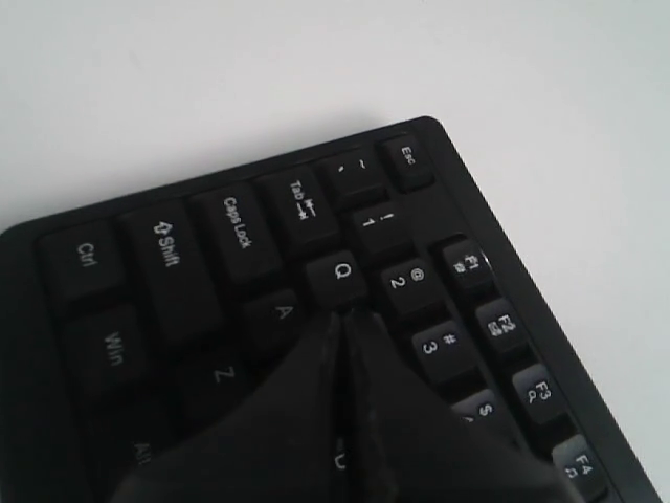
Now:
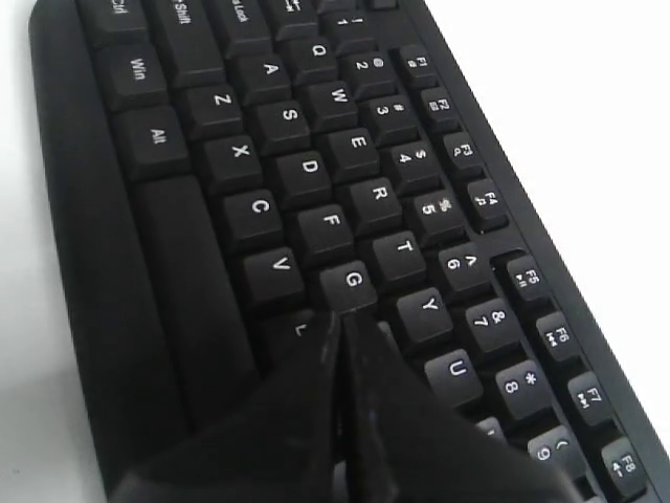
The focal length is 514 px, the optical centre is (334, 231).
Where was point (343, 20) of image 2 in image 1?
[370, 219]
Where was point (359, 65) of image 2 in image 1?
[394, 283]
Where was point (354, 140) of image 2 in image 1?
hidden
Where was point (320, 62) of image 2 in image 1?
[346, 288]
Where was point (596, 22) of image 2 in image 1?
[662, 130]
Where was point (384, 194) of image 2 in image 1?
hidden
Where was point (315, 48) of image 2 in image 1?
[338, 268]
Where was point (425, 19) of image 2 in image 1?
[469, 193]
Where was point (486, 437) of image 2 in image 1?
on the gripper
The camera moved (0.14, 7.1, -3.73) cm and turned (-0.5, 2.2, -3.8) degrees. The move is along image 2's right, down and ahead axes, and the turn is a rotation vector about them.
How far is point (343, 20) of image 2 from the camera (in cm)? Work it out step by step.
In image 1: (370, 219)
Lens distortion: small
Without the rotation = (370, 219) rotated by (0.5, -2.2, 3.8) degrees = (351, 216)
Parallax in y = 216 - 20 = 196 px
Pixels from centre = 216 - 231 = -15 px
Depth = (focal length * move down - pixels from centre * move ahead) / parallax = (514 * 7.1 - (-15) * (-3.73)) / 196 = (3649.4 - 55.95) / 196 = 3593.45 / 196 = 18.3 cm
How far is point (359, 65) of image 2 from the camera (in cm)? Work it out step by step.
In image 1: (394, 283)
Lens distortion: small
Without the rotation = (394, 283) rotated by (0.5, -2.2, 3.8) degrees = (371, 281)
Parallax in y = 281 - 65 = 216 px
Pixels from centre = 281 - 231 = 50 px
Depth = (focal length * move down - pixels from centre * move ahead) / parallax = (514 * 7.1 - 50 * (-3.73)) / 216 = (3649.4 - (-186.5)) / 216 = 3835.9 / 216 = 17.8 cm
